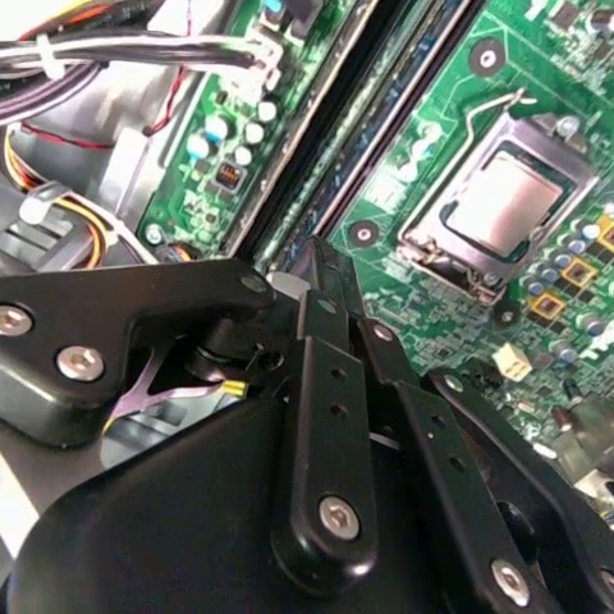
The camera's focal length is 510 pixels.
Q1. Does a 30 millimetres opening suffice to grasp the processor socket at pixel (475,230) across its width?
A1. no

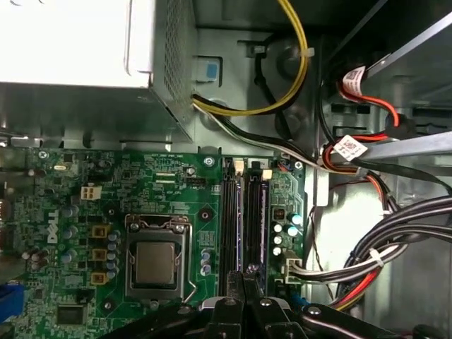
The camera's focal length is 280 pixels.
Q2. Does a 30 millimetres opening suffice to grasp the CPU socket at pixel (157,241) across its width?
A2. no

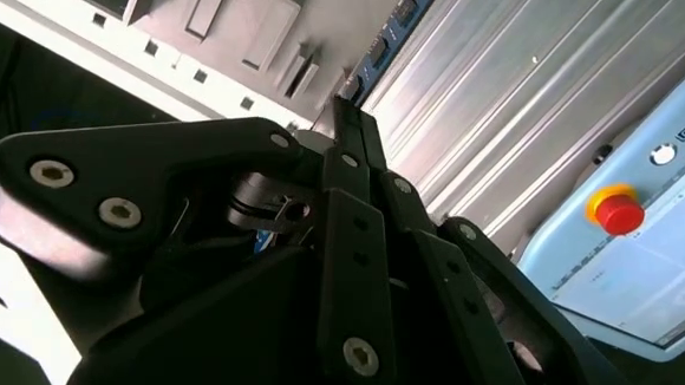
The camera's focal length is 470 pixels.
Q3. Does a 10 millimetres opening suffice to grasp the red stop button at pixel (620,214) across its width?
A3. no

